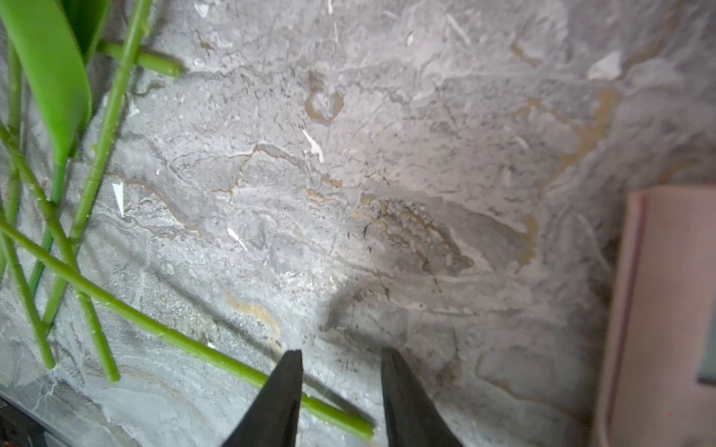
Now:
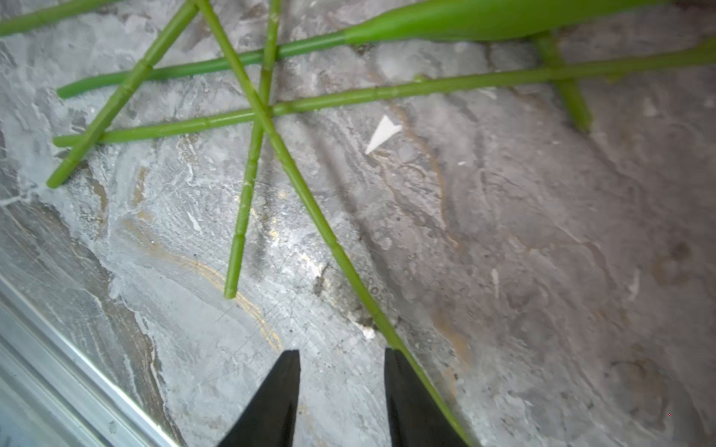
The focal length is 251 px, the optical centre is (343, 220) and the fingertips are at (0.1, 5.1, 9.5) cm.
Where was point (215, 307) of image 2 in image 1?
[143, 391]
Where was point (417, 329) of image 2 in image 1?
[229, 321]
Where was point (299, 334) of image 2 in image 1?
[184, 380]
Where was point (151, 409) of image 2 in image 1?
out of view
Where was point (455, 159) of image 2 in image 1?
[153, 173]
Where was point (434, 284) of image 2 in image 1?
[210, 275]
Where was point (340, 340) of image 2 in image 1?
[203, 367]
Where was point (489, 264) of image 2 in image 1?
[222, 228]
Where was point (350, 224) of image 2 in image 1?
[148, 273]
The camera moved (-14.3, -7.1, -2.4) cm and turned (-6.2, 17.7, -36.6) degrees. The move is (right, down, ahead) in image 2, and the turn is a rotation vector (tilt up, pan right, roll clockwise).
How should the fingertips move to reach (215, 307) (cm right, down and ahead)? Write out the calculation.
Match in image 1: (143, 391)
Lens distortion: small
Corrected for the turn = (143, 391) rotated by (6.2, -17.7, 36.6) degrees = (-110, 183)
Disparity in x = -110 - 215 = -325 px
Pixels from centre = -110 - 343 = -453 px
Depth = (focal length × move right - pixels from centre × move ahead) / disparity = (251 × (-14.3) - (-453) × (-2.4)) / (-325) = (-3589.3 - 1087.2) / (-325) = -4676.5 / (-325) = 14.4 cm
Right of the camera ≈ -7.4 cm
Down from the camera ≈ 4.7 cm
From the fingertips = (right, down, depth) - fingertips = (-7.4, 4.7, 14.4) - (0.1, 5.1, 9.5) = (-7.5, -0.4, 4.9) cm
Between the fingers? no
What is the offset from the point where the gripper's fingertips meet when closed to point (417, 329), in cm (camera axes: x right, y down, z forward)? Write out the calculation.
Match in image 1: (229, 321)
Lens distortion: small
Corrected for the turn = (229, 321) rotated by (6.2, -17.7, 36.6) degrees = (83, 179)
Disparity in x = 83 - 417 = -334 px
Pixels from centre = 83 - 343 = -260 px
Depth = (focal length × move right - pixels from centre × move ahead) / disparity = (251 × (-14.3) - (-260) × (-2.4)) / (-334) = (-3589.3 - 624) / (-334) = -4213.3 / (-334) = 12.6 cm
Right of the camera ≈ 3.7 cm
Down from the camera ≈ 5.1 cm
From the fingertips = (right, down, depth) - fingertips = (3.7, 5.1, 12.6) - (0.1, 5.1, 9.5) = (3.6, 0.0, 3.1) cm
Between the fingers? no
